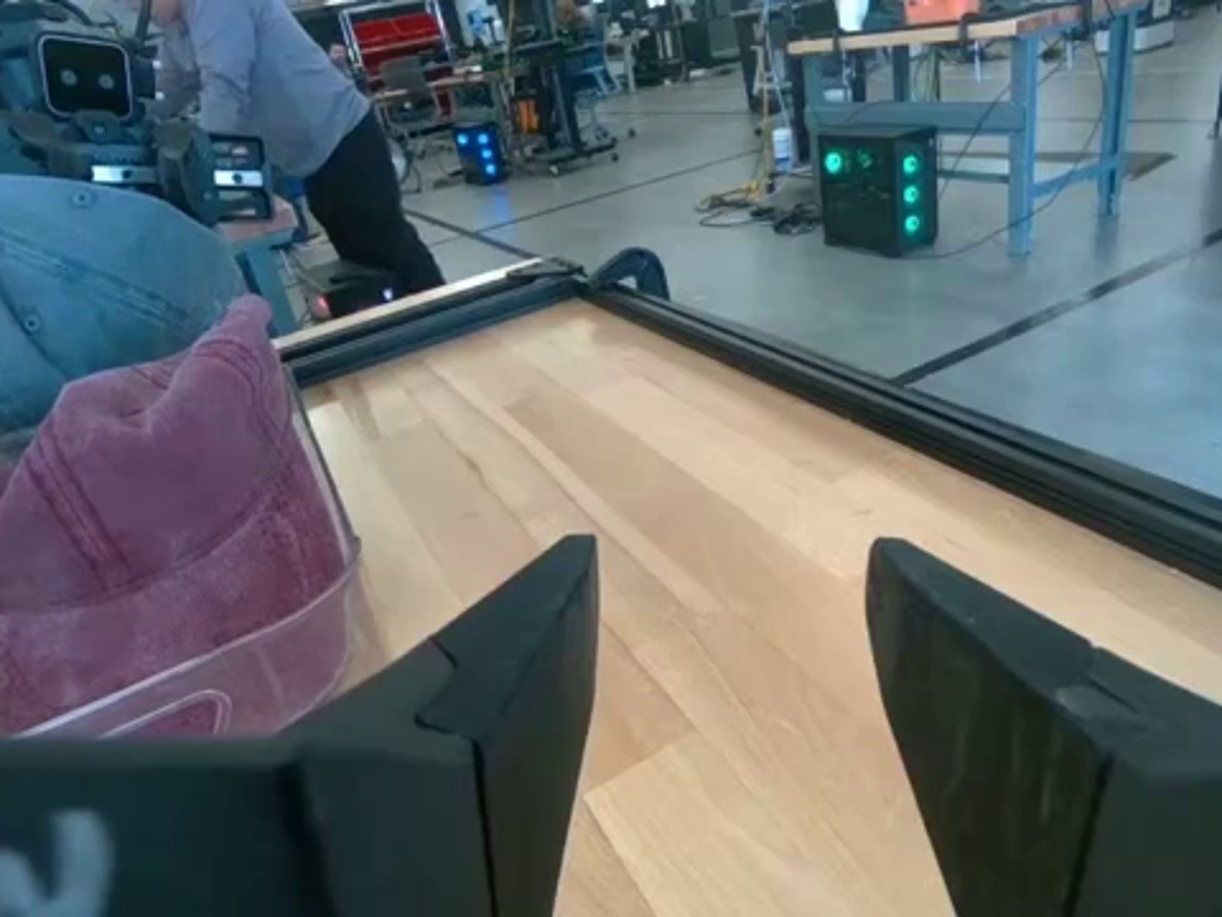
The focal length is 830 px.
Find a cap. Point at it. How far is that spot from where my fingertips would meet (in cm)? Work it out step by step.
Where the fingertips would meet: at (737, 596), depth ≈ 10.9 cm
Cap: at (95, 559), depth ≈ 30.1 cm
Forward = object depth − fingertip depth = 30.1 − 10.9 = 19.2 cm
Right of the fingertips ≈ -21.6 cm
Down from the fingertips ≈ 2.0 cm
Total distance = √(forward² + right² + down²) = √(19.2² + (-21.6)² + 2.0²) = 29.0 cm
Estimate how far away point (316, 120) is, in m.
2.393
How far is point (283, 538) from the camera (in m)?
0.344
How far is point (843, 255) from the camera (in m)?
3.523
